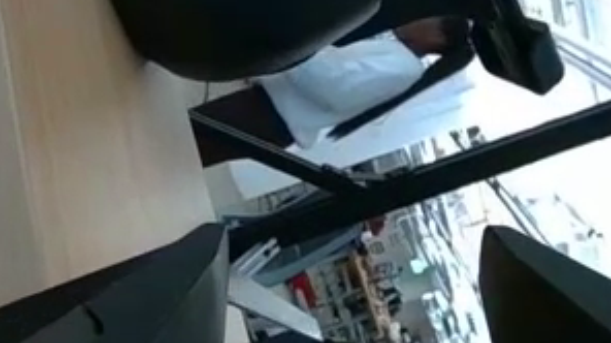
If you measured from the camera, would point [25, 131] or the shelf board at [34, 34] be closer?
point [25, 131]
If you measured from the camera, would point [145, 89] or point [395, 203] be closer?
point [145, 89]
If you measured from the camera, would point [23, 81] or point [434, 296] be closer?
point [23, 81]
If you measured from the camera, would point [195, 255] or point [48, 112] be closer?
point [195, 255]
